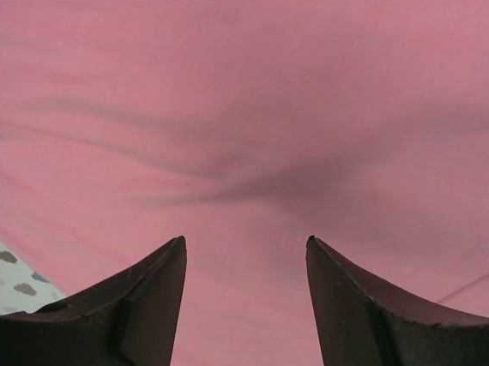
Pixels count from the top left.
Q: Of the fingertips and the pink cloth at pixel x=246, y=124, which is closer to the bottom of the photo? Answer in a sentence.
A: The fingertips are closer to the bottom edge than the pink cloth at pixel x=246, y=124.
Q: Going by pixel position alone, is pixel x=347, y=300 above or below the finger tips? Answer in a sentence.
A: In the image, pixel x=347, y=300 is below the finger tips.
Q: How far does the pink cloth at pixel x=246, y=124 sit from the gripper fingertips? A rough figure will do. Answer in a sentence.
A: From the end effector fingertips to the pink cloth at pixel x=246, y=124 it is 0.07 meters.
